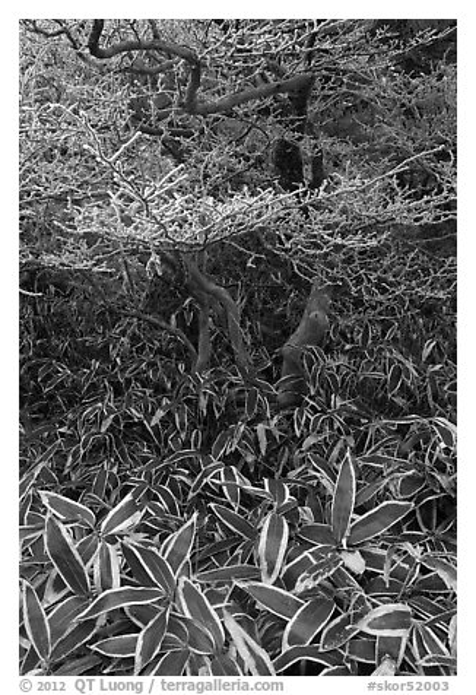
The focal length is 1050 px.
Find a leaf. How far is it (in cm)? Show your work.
Position in the image: (343, 500)
Edge pixels: (338, 542), (349, 454)
Apparent size = √((349 - 338)² + (542 - 454)²) = 89 px
Physical size ≈ 18.0 cm
Depth = focal length × physical size / apparent size = 1050 × 18.0 / 89 = 212.4 cm
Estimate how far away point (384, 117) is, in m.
2.896
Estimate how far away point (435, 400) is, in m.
2.786
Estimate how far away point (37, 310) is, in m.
3.116
